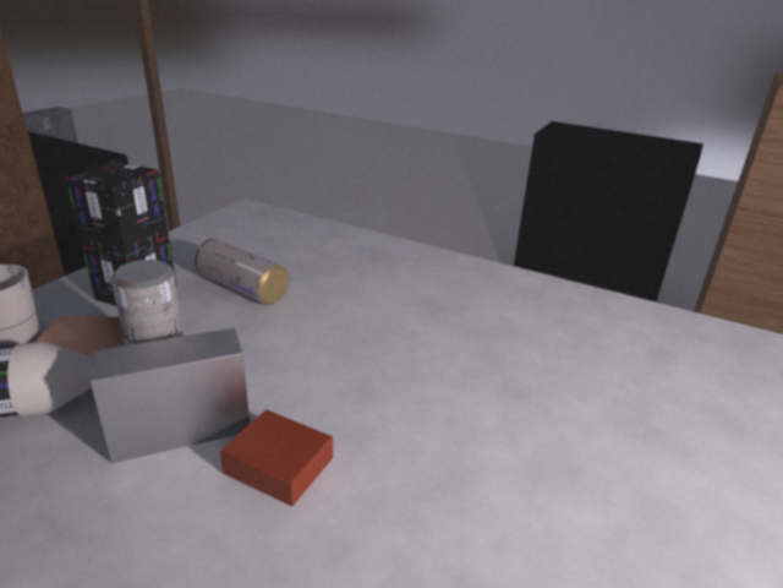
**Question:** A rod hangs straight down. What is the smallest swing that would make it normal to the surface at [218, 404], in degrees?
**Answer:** 90 deg.

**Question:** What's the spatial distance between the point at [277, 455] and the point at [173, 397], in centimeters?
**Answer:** 10 cm.

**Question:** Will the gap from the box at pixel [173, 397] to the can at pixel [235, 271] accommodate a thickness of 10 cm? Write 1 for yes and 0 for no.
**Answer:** 1

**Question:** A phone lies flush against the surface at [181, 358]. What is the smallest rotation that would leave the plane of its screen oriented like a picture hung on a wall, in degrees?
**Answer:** 88 deg.

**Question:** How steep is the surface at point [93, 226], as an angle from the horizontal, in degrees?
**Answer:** 90 deg.

